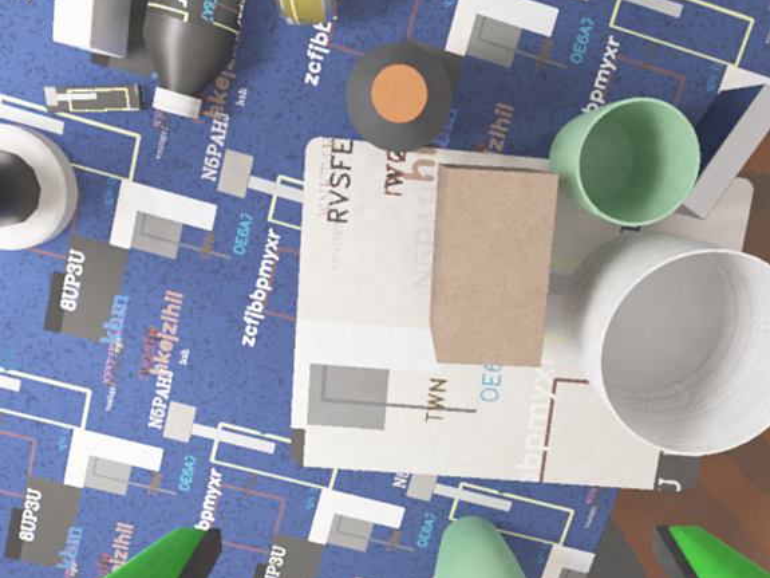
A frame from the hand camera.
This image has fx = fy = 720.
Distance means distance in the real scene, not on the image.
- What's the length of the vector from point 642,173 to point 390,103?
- 9 inches
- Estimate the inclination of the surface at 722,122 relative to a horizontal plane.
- 90 deg
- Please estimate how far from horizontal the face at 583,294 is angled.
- 88 deg
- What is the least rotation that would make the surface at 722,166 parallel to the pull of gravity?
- 90 deg
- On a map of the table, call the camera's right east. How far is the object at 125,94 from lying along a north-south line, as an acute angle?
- 83 deg
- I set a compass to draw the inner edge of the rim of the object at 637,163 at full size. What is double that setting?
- 3 inches
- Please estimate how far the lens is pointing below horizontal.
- 78 deg
